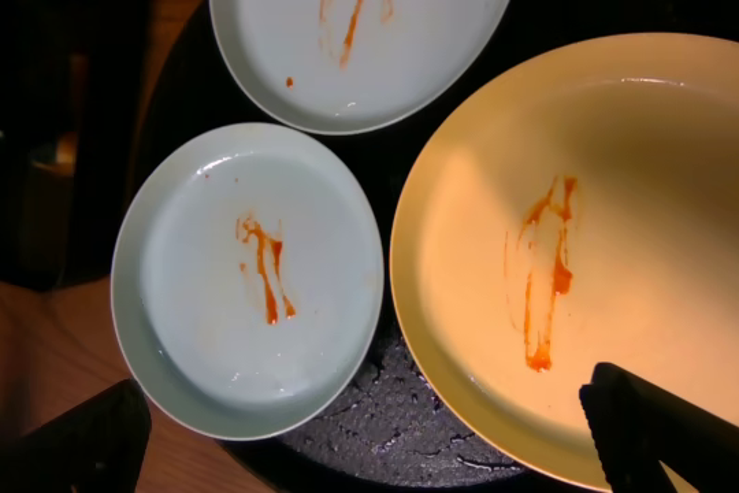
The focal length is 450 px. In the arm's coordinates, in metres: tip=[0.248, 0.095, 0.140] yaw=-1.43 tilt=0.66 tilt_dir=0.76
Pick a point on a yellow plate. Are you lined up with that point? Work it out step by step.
Yellow plate: pixel (639, 122)
Going straight down, the gripper lands at: (470, 339)
Offset right in the image ≈ 0.075 m
Offset up in the image ≈ 0.096 m
Image right, in the arm's axes = (cos(yaw), sin(yaw)) = (cos(-1.43), sin(-1.43)) = (0.140, -0.990)
Image up, in the arm's axes = (-sin(yaw), cos(yaw)) = (0.990, 0.140)
Move = offset right × image right + offset up × image up = 0.075 × (0.140, -0.990) + 0.096 × (0.990, 0.140) = (0.106, -0.061) m
New position = tip + move = (0.248, 0.095) + (0.106, -0.061) = (0.354, 0.034) m
Length of the move = √(0.106² + (-0.061)²) = 0.122 m
Lined up (within 0.02 m)? 0.122 ≥ 0.02, so no
